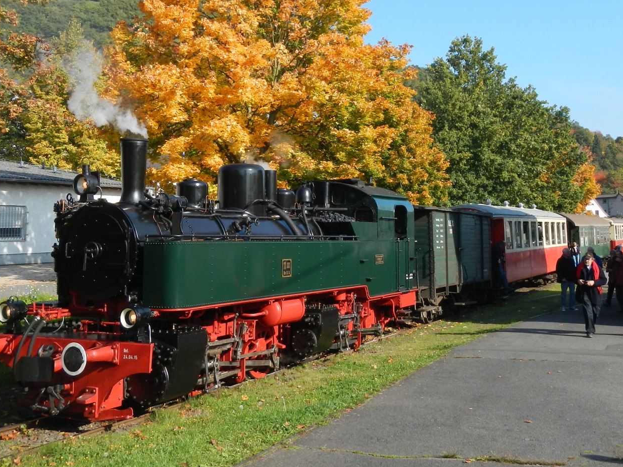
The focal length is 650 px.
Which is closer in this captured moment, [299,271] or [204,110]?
[299,271]

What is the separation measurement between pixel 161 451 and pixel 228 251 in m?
2.78

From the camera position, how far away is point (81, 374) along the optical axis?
707cm

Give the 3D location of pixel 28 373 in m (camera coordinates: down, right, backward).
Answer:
(1.48, -2.98, -6.95)

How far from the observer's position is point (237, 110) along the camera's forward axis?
1447cm

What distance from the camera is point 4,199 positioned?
21.9 metres

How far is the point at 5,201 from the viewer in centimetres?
2190

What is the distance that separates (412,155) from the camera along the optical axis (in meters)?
24.3

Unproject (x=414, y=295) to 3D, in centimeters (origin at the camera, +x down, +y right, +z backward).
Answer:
(133, 220, -1383)

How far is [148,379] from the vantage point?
289 inches

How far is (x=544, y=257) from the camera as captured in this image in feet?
77.0

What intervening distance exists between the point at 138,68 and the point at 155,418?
33.1 feet

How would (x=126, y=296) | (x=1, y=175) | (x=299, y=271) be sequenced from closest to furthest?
(x=126, y=296), (x=299, y=271), (x=1, y=175)

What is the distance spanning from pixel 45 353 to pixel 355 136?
984 centimetres

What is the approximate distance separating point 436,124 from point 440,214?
19.3 metres

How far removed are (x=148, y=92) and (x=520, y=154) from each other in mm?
25828

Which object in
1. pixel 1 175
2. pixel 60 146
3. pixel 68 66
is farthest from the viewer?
pixel 60 146

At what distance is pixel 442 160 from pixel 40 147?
18.7 meters

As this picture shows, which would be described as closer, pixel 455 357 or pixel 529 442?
pixel 529 442

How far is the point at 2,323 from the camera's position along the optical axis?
7.96m

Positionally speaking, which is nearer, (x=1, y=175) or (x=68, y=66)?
(x=68, y=66)

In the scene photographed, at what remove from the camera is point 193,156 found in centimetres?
1450

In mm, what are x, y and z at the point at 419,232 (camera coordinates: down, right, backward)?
(-28, 2439, -14542)
